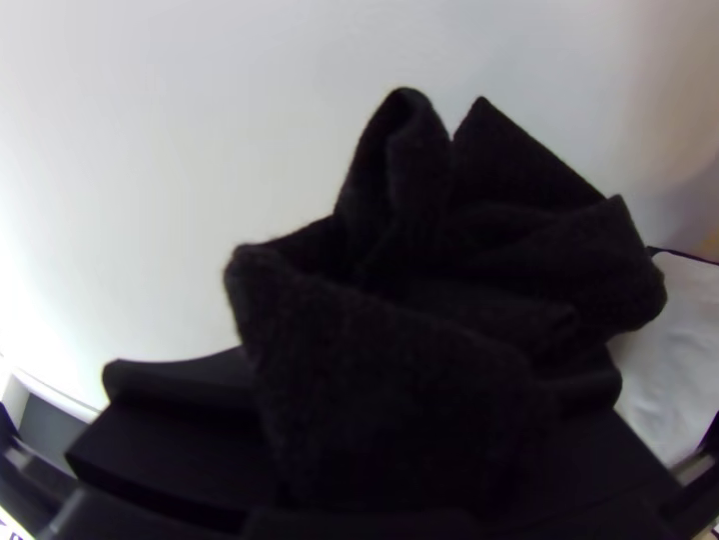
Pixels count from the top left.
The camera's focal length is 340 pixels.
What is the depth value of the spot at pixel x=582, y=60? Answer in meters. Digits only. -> 0.192
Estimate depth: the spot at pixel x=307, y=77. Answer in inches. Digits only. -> 8.6
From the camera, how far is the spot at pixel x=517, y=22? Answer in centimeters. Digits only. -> 17.8
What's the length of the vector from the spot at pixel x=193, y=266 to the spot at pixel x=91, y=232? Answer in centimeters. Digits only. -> 15.0
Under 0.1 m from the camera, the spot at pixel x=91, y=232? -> No.
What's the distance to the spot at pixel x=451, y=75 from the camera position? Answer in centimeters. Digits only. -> 21.5
